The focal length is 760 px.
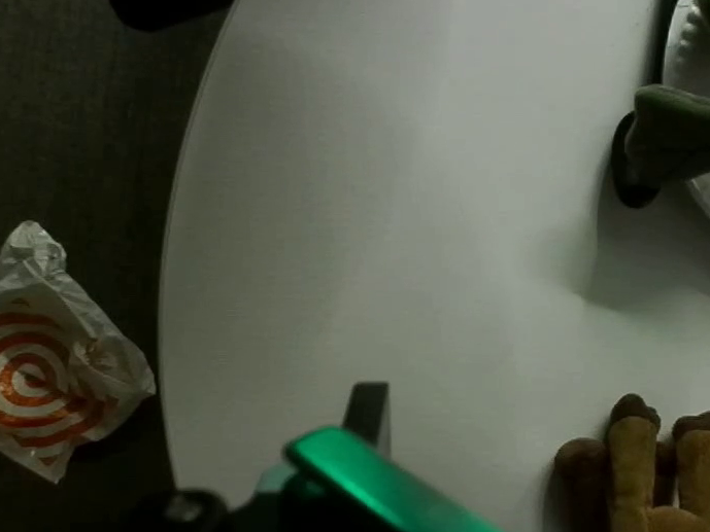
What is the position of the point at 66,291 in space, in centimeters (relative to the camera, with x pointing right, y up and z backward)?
(-52.7, -5.0, -148.1)

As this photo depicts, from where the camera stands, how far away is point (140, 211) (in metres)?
1.519

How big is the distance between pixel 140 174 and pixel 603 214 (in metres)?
1.214

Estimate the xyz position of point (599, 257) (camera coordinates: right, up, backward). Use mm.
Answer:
(145, 5, -437)

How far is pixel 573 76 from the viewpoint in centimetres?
42.3

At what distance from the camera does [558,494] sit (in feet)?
1.514

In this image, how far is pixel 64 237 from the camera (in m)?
1.535

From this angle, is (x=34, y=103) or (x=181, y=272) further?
(x=34, y=103)

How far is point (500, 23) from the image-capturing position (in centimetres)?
42.2

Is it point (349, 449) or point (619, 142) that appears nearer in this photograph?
point (349, 449)

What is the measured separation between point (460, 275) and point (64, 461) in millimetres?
1336

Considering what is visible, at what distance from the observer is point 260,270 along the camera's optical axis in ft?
1.490

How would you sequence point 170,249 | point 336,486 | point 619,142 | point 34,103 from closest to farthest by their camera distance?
point 336,486
point 619,142
point 170,249
point 34,103

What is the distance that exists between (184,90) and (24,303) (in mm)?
503

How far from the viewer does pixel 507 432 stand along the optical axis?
458mm

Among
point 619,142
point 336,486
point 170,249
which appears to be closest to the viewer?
point 336,486

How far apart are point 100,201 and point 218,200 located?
1.147 meters

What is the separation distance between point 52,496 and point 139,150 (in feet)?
2.401

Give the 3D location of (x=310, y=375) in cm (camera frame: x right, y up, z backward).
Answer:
(-2.6, -6.6, -46.2)

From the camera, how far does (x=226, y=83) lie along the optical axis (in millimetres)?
438

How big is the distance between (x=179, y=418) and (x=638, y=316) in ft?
0.936

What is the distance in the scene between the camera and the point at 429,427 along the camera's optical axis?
0.461 meters

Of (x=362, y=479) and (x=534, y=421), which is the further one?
(x=534, y=421)
